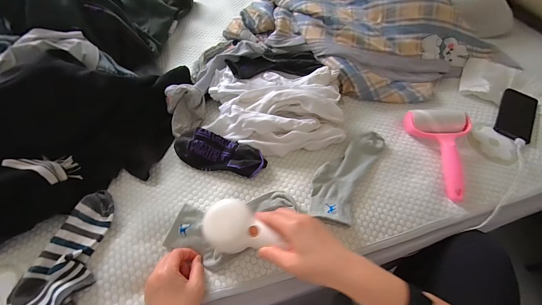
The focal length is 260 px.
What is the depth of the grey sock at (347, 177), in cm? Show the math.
Edge pixels: (369, 131), (330, 221)
True span parallel to the image plane ≈ 18.8 cm
Span in the image = √((369 − 330)² + (221 − 131)²) = 98 px
Distance from the camera = focal length × true span / span in the image = 260 × 18.8 / 98 = 49.9 cm
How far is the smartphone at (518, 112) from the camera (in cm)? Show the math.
Edge pixels: (523, 93), (510, 139)
True span parallel to the image plane ≈ 10.6 cm
Span in the image = √((523 − 510)² + (139 − 93)²) = 48 px
Distance from the camera = focal length × true span / span in the image = 260 × 10.6 / 48 = 57.4 cm
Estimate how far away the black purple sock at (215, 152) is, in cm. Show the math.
Edge pixels: (176, 139), (260, 170)
True span parallel to the image plane ≈ 17.8 cm
Span in the image = √((260 − 176)² + (170 − 139)²) = 90 px
Distance from the camera = focal length × true span / span in the image = 260 × 17.8 / 90 = 51.4 cm
